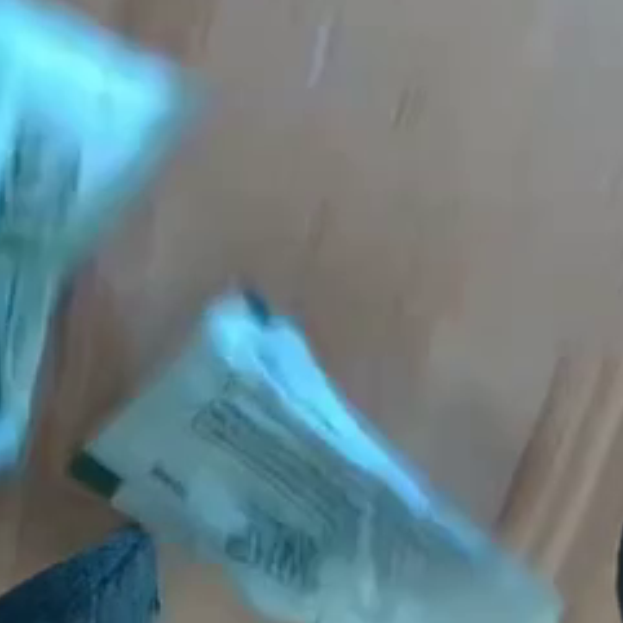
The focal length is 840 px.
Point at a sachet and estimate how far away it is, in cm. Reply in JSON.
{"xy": [319, 526], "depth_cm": 10.6}
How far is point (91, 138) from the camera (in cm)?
8.7
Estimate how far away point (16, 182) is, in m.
0.087
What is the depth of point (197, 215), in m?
0.095
